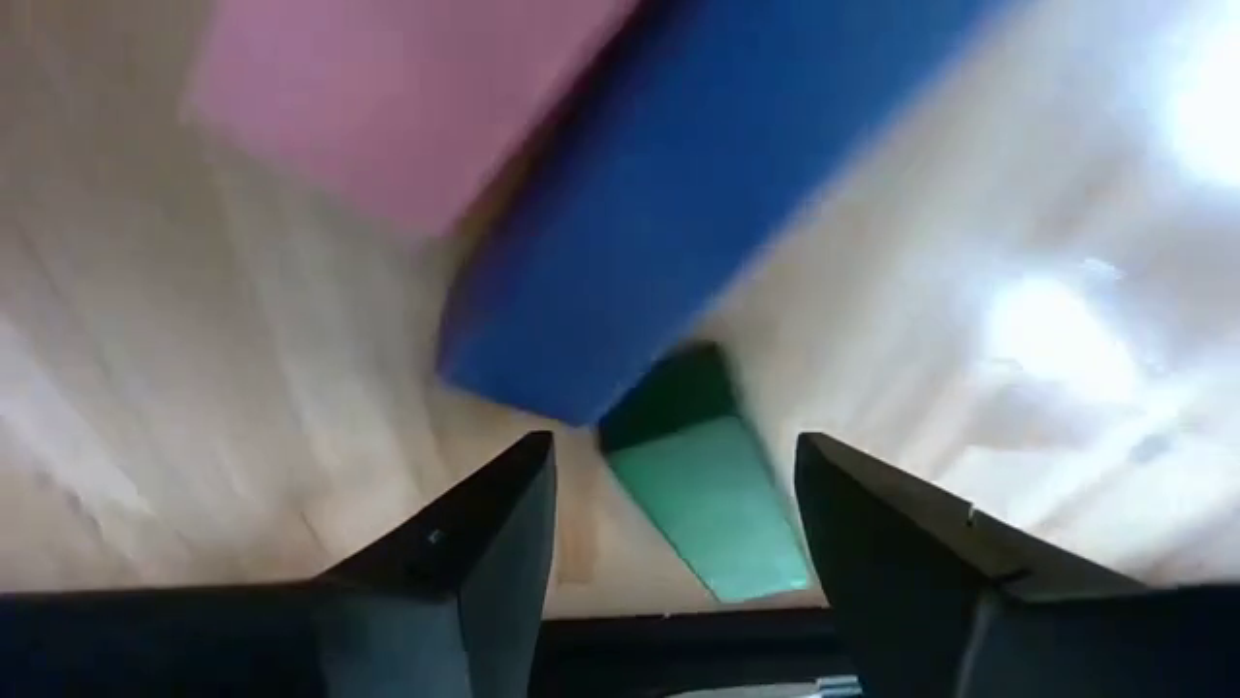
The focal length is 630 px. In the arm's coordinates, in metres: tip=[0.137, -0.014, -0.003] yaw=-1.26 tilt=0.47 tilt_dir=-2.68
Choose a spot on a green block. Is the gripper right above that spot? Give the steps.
Green block: at (679, 439)
Where the gripper would land: (696, 456)
Gap right in the image ≈ -0.003 m
Gap up in the image ≈ 0.007 m
Image right, in the arm's axes = (cos(yaw), sin(yaw)) = (cos(-1.26), sin(-1.26)) = (0.306, -0.952)
Image up, in the arm's axes = (-sin(yaw), cos(yaw)) = (0.952, 0.306)
Move = gap right * image right + gap up * image up = -0.003 * (0.306, -0.952) + 0.007 * (0.952, 0.306) = (0.006, 0.005) m
Target = tip + move = (0.137, -0.014) + (0.006, 0.005) = (0.143, -0.009) m
Length of the move = sqrt(0.006^2 + 0.005^2) = 0.008 m
Lined up (within 0.02 m)? 0.008 < 0.02, so yes
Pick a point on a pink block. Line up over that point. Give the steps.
Pink block: at (380, 94)
Where the gripper would land: (696, 456)
Gap right in the image ≈ -0.033 m
Gap up in the image ≈ 0.067 m
Image right, in the arm's axes = (cos(yaw), sin(yaw)) = (cos(-1.26), sin(-1.26)) = (0.306, -0.952)
Image up, in the arm's axes = (-sin(yaw), cos(yaw)) = (0.952, 0.306)
Move = gap right * image right + gap up * image up = -0.033 * (0.306, -0.952) + 0.067 * (0.952, 0.306) = (0.054, 0.052) m
Target = tip + move = (0.137, -0.014) + (0.054, 0.052) = (0.191, 0.038) m
Length of the move = sqrt(0.054^2 + 0.052^2) = 0.075 m
Lined up before moving (within 0.02 m)? 0.075 >= 0.02, so no
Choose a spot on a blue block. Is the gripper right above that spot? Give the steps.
Blue block: at (750, 88)
Where the gripper would land: (696, 456)
Gap right in the image ≈ 0.001 m
Gap up in the image ≈ 0.065 m
Image right, in the arm's axes = (cos(yaw), sin(yaw)) = (cos(-1.26), sin(-1.26)) = (0.306, -0.952)
Image up, in the arm's axes = (-sin(yaw), cos(yaw)) = (0.952, 0.306)
Move = gap right * image right + gap up * image up = 0.001 * (0.306, -0.952) + 0.065 * (0.952, 0.306) = (0.062, 0.019) m
Target = tip + move = (0.137, -0.014) + (0.062, 0.019) = (0.199, 0.005) m
Length of the move = sqrt(0.062^2 + 0.019^2) = 0.065 m
Lined up (within 0.02 m)? 0.065 >= 0.02, so no
